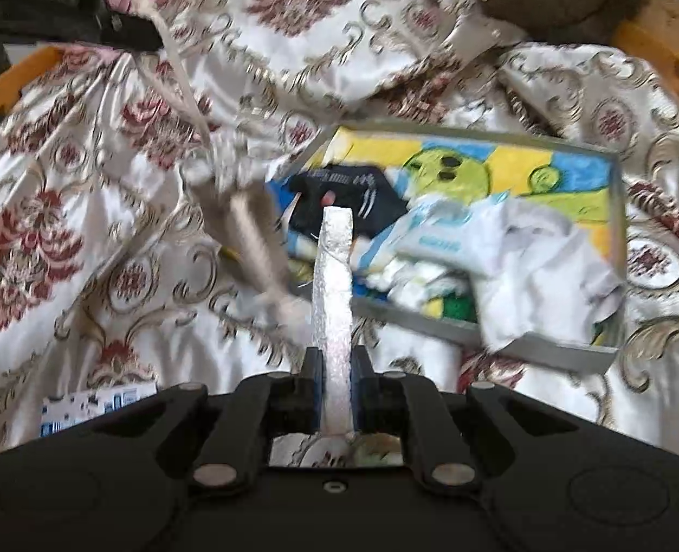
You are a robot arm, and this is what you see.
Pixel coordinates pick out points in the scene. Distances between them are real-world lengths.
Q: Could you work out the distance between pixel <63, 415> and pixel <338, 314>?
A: 33 cm
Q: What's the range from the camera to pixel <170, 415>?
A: 7 cm
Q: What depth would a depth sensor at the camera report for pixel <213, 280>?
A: 41 cm
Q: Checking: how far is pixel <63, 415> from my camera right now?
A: 30 cm
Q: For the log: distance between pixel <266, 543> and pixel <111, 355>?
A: 38 cm
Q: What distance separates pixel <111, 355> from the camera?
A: 35 cm
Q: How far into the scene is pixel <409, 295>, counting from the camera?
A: 35 cm
